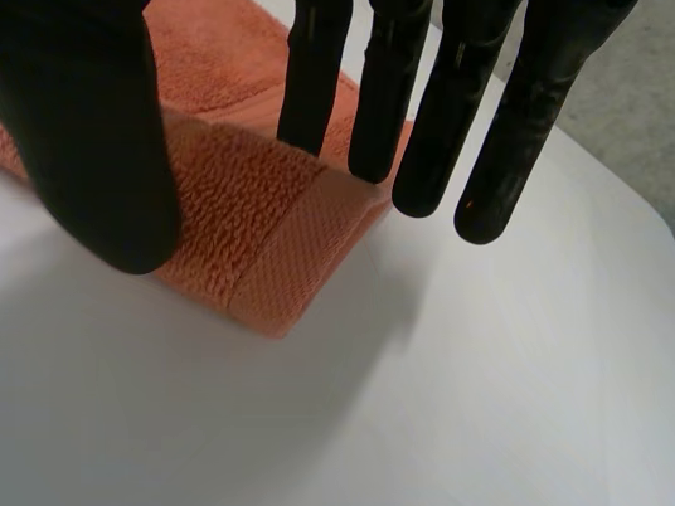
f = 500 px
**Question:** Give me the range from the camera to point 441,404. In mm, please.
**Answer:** 158mm

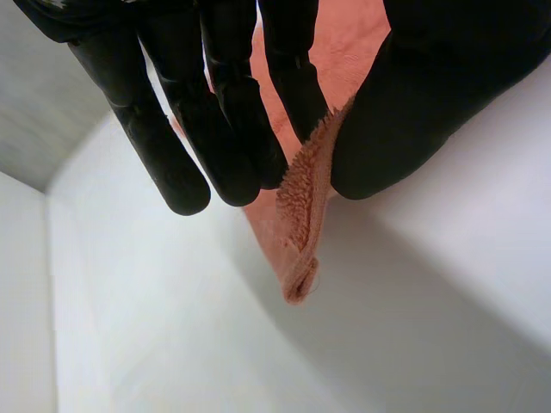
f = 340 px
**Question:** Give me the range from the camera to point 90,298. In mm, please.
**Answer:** 354mm

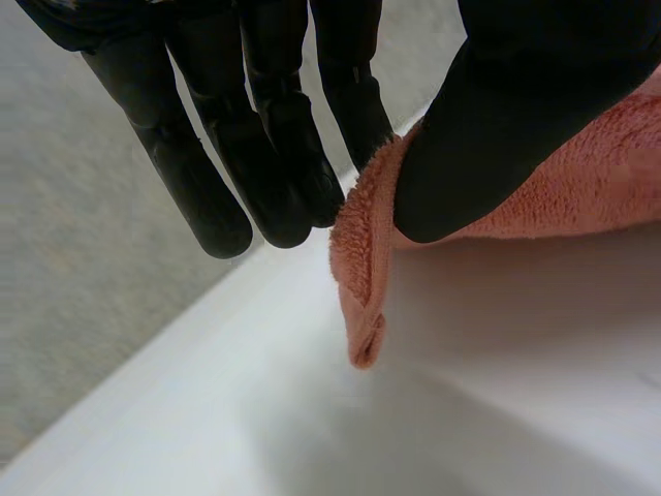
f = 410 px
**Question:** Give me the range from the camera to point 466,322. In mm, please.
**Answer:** 204mm

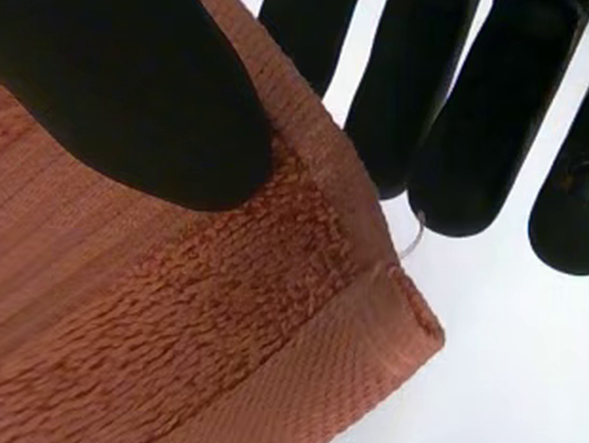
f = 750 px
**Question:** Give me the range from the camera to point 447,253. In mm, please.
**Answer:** 375mm

